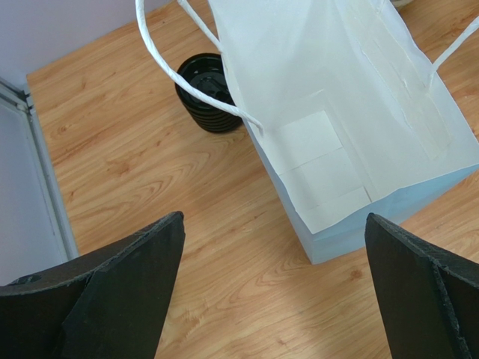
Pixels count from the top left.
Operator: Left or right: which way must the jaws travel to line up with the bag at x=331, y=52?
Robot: Right
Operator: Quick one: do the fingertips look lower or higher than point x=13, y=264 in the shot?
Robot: Higher
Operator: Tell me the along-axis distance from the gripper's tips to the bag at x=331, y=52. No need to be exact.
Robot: 0.26 meters
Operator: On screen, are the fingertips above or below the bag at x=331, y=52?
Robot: Below
